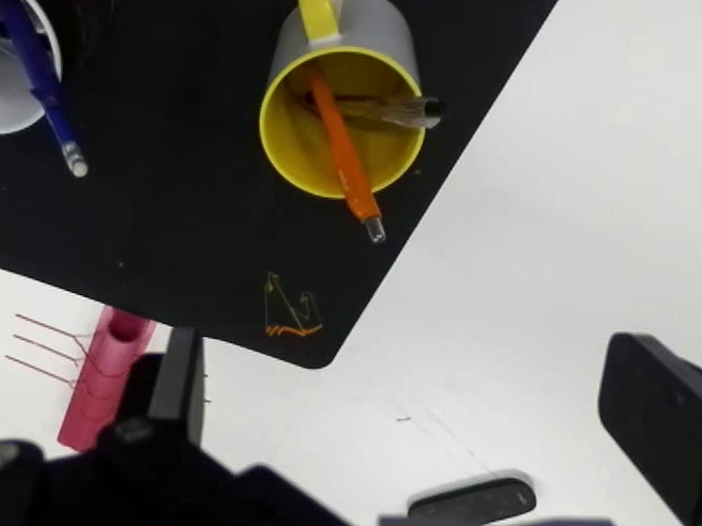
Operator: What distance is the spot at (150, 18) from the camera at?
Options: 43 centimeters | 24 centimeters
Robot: 43 centimeters
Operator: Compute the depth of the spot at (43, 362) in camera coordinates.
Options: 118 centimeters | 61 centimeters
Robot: 61 centimeters
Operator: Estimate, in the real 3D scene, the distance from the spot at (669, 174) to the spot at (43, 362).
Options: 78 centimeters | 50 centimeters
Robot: 50 centimeters
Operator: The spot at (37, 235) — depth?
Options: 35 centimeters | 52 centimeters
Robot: 52 centimeters
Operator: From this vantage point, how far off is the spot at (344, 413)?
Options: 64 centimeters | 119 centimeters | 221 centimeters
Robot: 64 centimeters
